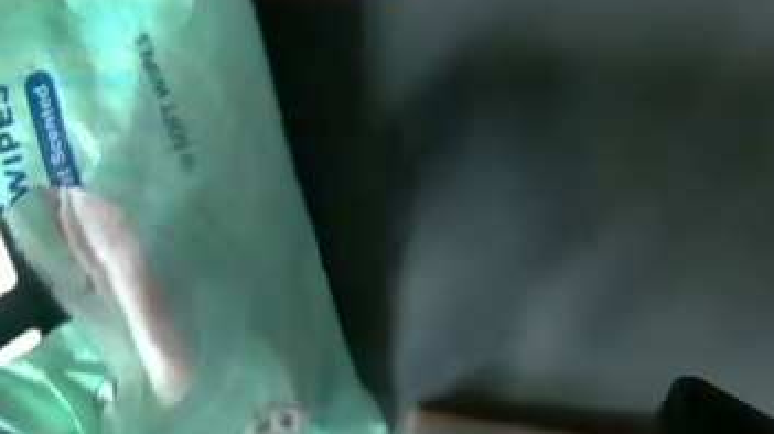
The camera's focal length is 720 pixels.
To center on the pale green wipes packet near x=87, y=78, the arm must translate left.
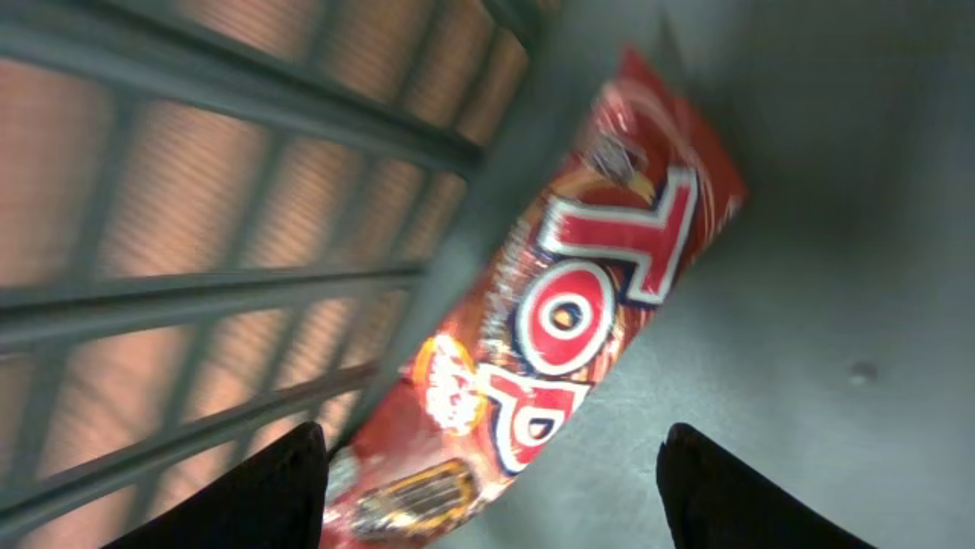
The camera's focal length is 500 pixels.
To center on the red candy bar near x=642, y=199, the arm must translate right.
